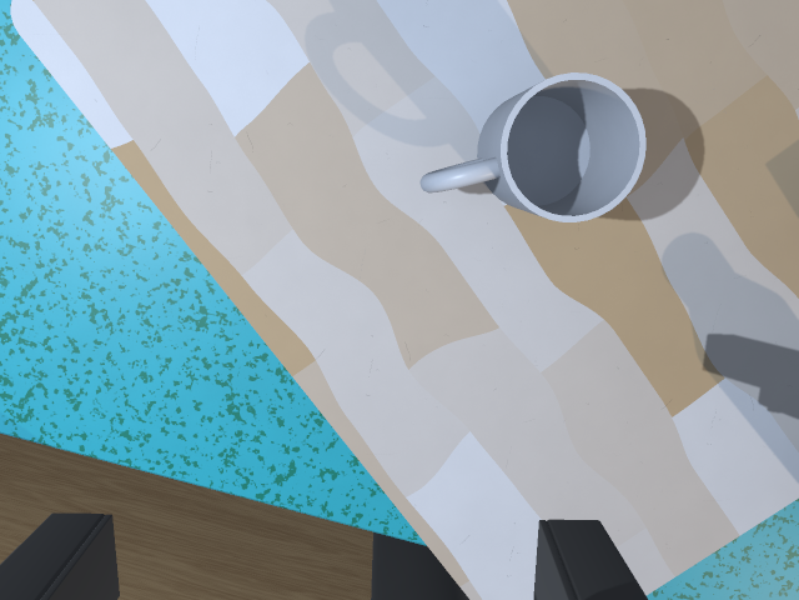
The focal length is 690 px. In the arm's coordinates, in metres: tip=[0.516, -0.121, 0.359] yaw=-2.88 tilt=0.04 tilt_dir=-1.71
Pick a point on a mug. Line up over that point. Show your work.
Mug: at (557, 150)
Spot straight below the gripper: (370, 266)
Error right in the picture ≈ 0.105 m
Error up in the picture ≈ 0.068 m
Picture right, in the arm's axes = (cos(yaw), sin(yaw)) = (cos(-2.88), sin(-2.88)) = (-0.966, -0.259)
Picture up, in the arm's axes = (-sin(yaw), cos(yaw)) = (0.259, -0.966)
Move = error right · picture right + error up · picture up = 0.105 · (-0.966, -0.259) + 0.068 · (0.259, -0.966) = (-0.084, -0.093) m
Goal = tip + move = (0.516, -0.121) + (-0.084, -0.093) = (0.432, -0.214) m
Length of the move = √((-0.084)² + (-0.093)²) = 0.125 m
Lined up before the move (within 0.02 m)? 0.125 ≥ 0.02, so no
